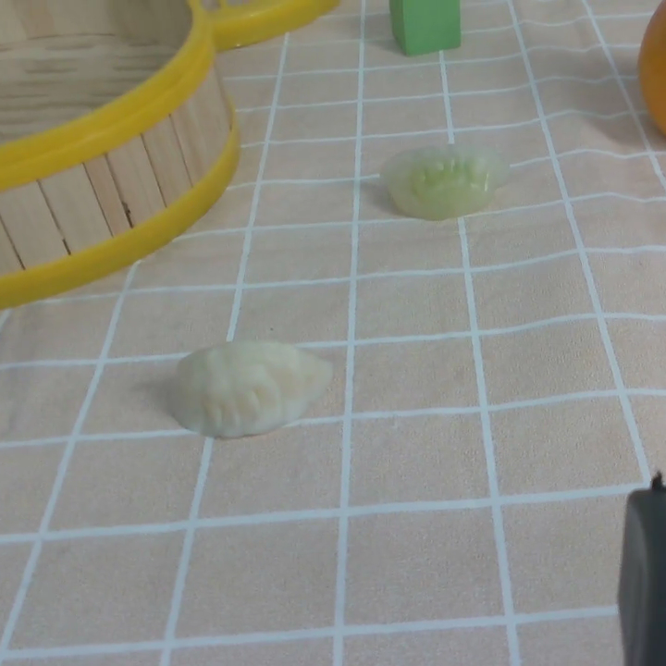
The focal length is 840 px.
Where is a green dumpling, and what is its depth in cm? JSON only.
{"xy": [442, 181], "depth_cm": 37.3}
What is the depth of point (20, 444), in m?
0.30
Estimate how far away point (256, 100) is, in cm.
47.4
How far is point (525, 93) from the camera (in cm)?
45.7
